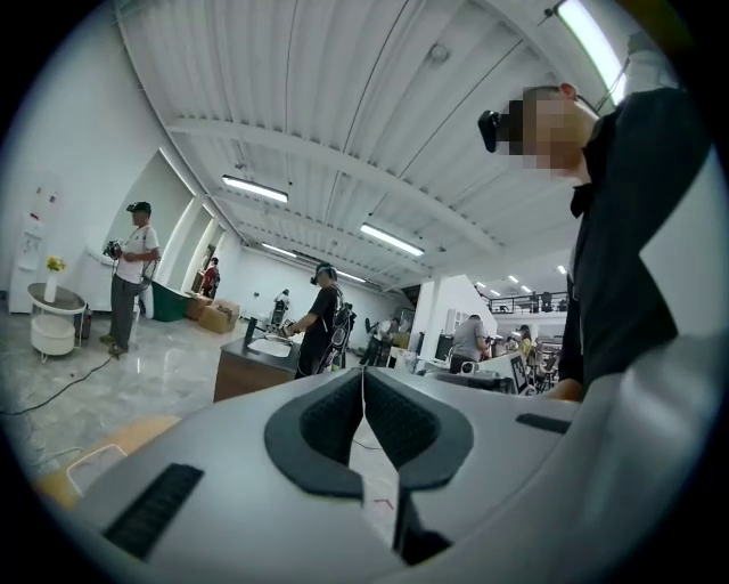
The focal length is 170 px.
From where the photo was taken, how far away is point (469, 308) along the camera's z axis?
4.810 meters

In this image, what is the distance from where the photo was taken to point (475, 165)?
1.410 metres

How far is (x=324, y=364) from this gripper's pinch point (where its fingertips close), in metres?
1.546

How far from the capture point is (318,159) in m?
1.685

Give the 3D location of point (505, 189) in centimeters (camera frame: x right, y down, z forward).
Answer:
(168.3, -111.5, 151.5)

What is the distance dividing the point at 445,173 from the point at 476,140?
1.733 ft

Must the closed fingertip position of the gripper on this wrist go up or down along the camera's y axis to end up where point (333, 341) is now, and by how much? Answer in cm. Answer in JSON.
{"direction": "down", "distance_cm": 45.3}

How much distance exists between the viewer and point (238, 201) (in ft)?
10.028

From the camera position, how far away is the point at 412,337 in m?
4.305

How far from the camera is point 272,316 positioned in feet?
15.824

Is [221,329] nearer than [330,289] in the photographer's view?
No

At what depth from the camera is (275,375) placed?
0.904 metres

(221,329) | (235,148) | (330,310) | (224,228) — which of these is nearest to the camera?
(330,310)

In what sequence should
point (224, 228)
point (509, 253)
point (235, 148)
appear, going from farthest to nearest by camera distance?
1. point (224, 228)
2. point (509, 253)
3. point (235, 148)

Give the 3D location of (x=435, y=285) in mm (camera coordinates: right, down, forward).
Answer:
(1756, 24, 3901)

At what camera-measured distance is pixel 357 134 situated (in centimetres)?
146.9

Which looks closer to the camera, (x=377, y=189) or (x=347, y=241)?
(x=377, y=189)

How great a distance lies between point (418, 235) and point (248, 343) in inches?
120.36

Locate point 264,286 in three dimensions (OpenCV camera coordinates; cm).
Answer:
(-298.6, 6.8, 486.8)

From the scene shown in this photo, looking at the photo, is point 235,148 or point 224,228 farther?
point 224,228

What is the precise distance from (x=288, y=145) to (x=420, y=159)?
1518 millimetres

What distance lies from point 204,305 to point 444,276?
5.560 meters

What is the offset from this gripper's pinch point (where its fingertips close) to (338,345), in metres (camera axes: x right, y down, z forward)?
(-0.217, 0.492, 1.383)

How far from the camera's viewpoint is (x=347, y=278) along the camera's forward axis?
17.952ft

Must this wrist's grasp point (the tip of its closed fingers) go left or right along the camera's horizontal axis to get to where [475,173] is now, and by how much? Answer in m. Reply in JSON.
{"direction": "right", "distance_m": 1.250}

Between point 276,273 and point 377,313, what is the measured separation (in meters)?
3.487

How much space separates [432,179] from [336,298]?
1785mm
